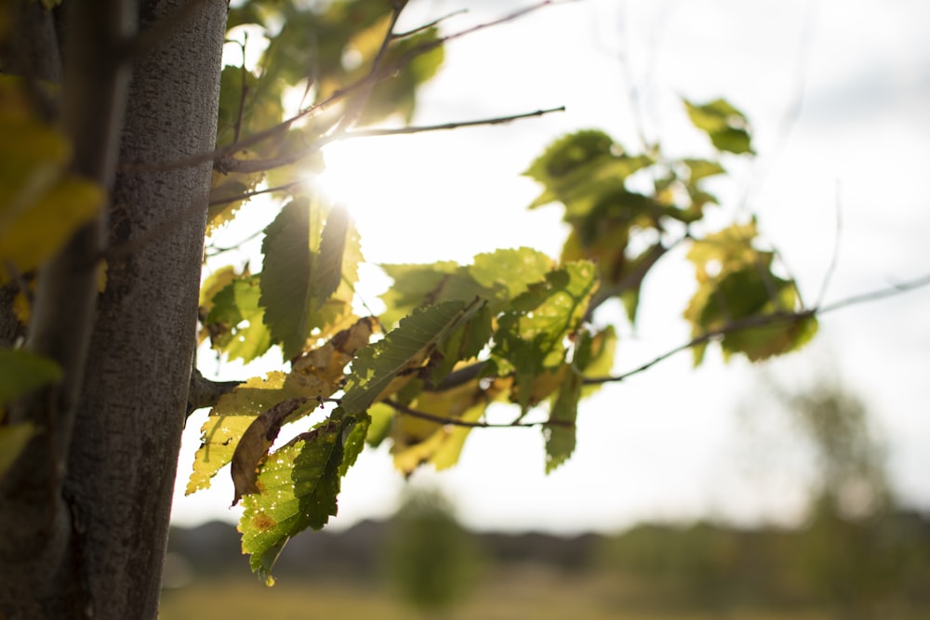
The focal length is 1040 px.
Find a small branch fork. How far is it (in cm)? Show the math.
Position in the image: (465, 423)
Endpoints: (381, 401), (573, 425)
Span in the image = √((573 − 381)² + (425 − 401)²) = 193 px
Physical span ≈ 10.0 cm
Distance = focal length × physical span ÷ span in the image = 1040 × 10.0 ÷ 193 = 53.9 cm
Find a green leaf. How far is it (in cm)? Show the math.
Position in the image: (298, 488)
Endpoints: (250, 564), (351, 415)
Span in the image = √((351 − 250)² + (564 − 415)²) = 180 px
Physical span ≈ 8.0 cm
Distance = focal length × physical span ÷ span in the image = 1040 × 8.0 ÷ 180 = 46.2 cm
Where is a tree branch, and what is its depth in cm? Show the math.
Position in the image: (338, 137)
Endpoints: (216, 167), (562, 106)
Span in the image = √((562 − 216)² + (167 − 106)²) = 351 px
Physical span ≈ 15.5 cm
Distance = focal length × physical span ÷ span in the image = 1040 × 15.5 ÷ 351 = 45.9 cm
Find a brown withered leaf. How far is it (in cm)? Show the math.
Position in the image: (259, 444)
Endpoints: (232, 505), (287, 399)
Span in the image = √((287 − 232)² + (505 − 399)²) = 119 px
Physical span ≈ 5.1 cm
Distance = focal length × physical span ÷ span in the image = 1040 × 5.1 ÷ 119 = 44.6 cm
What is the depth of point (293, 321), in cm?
51.0
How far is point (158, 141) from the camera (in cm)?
43.5
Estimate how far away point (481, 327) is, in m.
0.516
